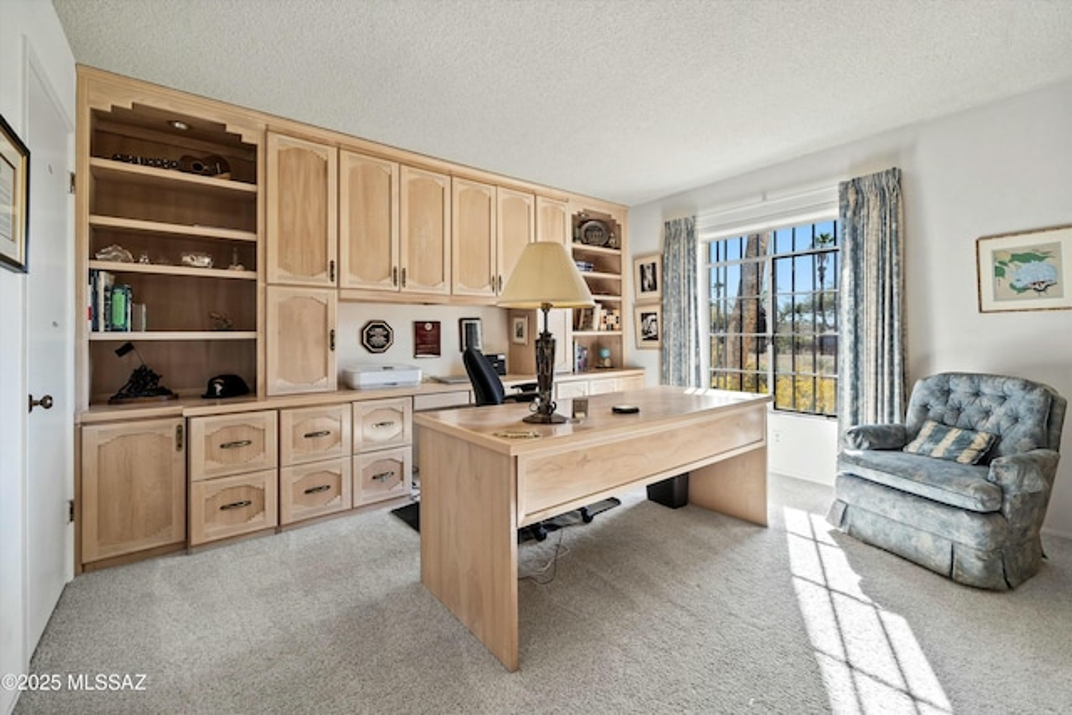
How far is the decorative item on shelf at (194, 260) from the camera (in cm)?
283.4
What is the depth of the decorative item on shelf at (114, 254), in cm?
261.7
